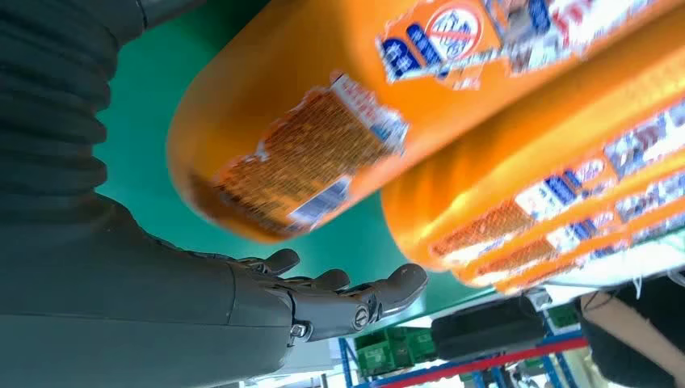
What's the depth of pixel (531,317) in this frame? -> Looks like 28.3 inches.
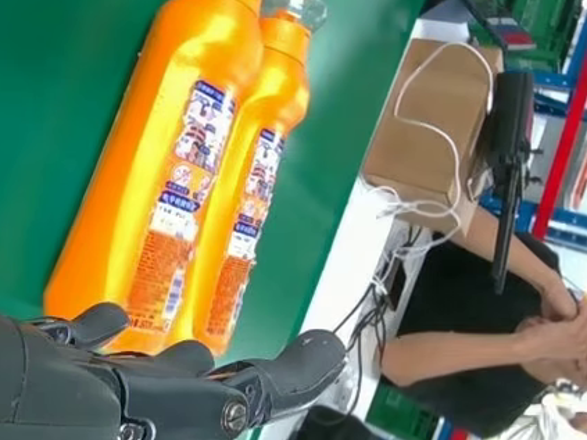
What's the depth of pixel (225,140) in this frame? -> Looks like 15.5 inches.
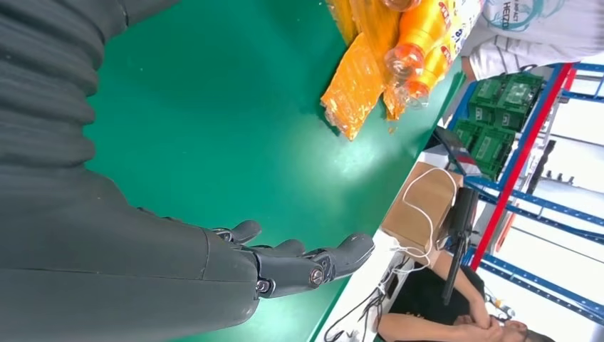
What's the depth of pixel (484,319) in this frame? -> Looks like 36.2 inches.
